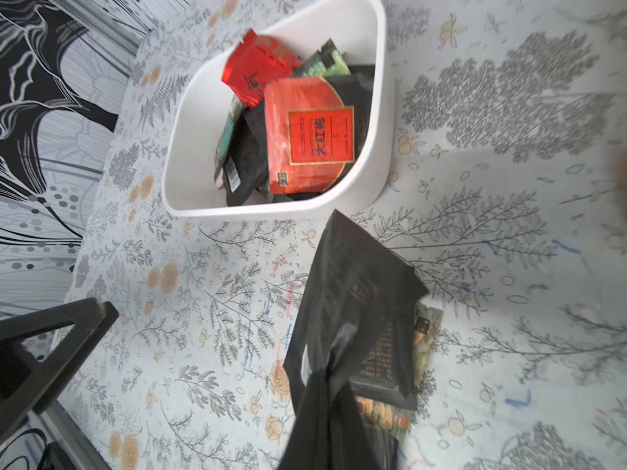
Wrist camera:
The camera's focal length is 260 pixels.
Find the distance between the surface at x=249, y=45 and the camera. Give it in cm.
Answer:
About 23.5 centimetres
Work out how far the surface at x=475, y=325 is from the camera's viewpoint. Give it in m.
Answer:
About 0.164 metres
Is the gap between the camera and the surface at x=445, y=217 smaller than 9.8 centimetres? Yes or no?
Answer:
No
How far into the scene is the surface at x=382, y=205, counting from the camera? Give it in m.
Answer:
About 0.216 metres
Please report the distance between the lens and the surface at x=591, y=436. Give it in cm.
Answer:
About 12.7 centimetres
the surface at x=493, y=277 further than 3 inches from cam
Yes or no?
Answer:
Yes
